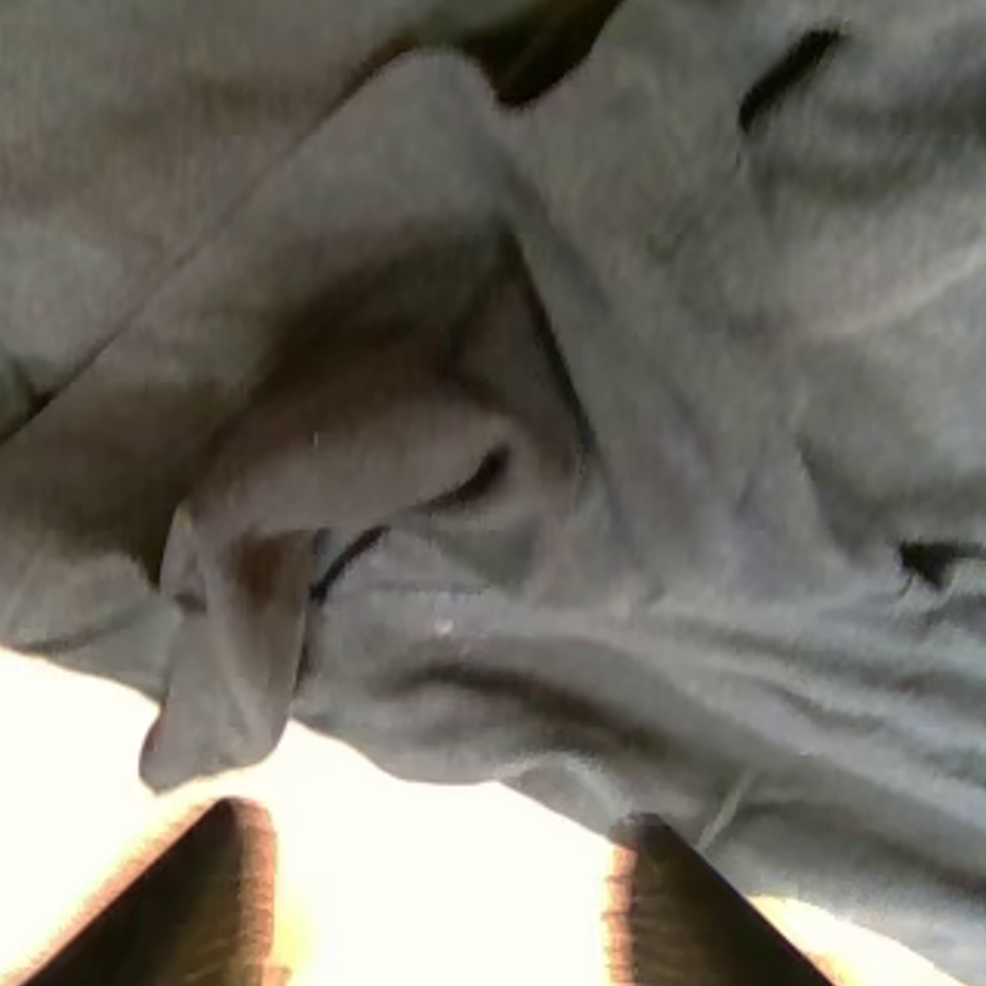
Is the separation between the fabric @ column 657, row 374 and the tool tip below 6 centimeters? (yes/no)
no
